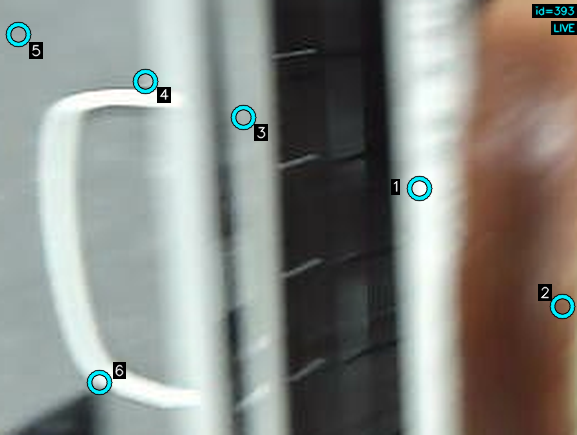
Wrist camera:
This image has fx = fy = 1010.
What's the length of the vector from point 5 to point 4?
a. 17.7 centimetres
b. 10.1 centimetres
b. 10.1 centimetres
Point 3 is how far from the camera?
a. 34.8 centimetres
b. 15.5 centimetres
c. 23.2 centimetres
c. 23.2 centimetres
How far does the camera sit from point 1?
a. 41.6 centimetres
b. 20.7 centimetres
b. 20.7 centimetres
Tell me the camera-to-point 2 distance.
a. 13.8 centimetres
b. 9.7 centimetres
a. 13.8 centimetres
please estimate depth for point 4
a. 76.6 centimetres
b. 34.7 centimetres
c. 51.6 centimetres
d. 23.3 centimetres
c. 51.6 centimetres
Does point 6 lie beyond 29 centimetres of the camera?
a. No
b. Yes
b. Yes
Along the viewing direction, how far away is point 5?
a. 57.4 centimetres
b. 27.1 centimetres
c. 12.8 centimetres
a. 57.4 centimetres
